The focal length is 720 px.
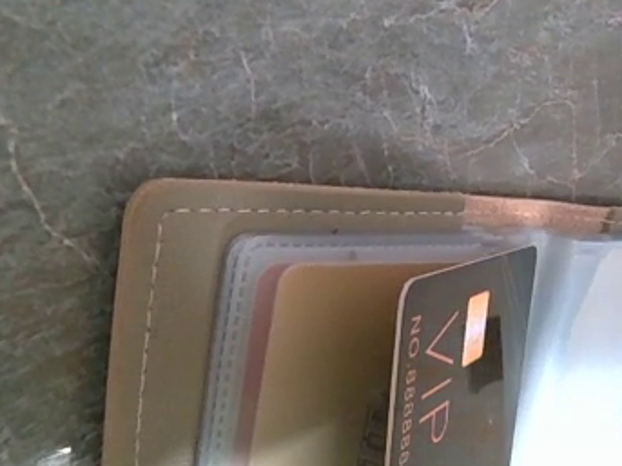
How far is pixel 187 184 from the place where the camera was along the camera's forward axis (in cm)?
9.4

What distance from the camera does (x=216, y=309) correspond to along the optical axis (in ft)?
0.330

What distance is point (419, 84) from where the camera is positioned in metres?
0.113

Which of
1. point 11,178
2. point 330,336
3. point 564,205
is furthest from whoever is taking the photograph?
point 564,205

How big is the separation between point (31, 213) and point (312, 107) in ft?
0.132

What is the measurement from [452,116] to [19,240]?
0.069 m

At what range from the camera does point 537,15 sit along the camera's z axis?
4.84 inches

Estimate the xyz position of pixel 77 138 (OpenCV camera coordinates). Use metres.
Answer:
(-0.027, -0.011, 0.087)

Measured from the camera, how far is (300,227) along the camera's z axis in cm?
10.5

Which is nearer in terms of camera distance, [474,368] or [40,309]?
[40,309]

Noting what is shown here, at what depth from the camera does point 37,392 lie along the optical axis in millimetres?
93

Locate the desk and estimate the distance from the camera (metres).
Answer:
(349, 6), 0.102 metres

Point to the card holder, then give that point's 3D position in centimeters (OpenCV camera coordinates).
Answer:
[156,388], at (-2.1, 2.2, 9.9)

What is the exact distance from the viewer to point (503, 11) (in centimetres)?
11.8

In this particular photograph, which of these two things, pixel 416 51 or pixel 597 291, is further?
pixel 597 291

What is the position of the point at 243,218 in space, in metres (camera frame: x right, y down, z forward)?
(-0.009, -0.002, 0.100)

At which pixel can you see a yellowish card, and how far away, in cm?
(320, 388), 11.2 cm

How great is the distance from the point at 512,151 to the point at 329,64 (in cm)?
4.4

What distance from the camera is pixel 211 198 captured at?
0.096m

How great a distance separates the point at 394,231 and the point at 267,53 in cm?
3.6
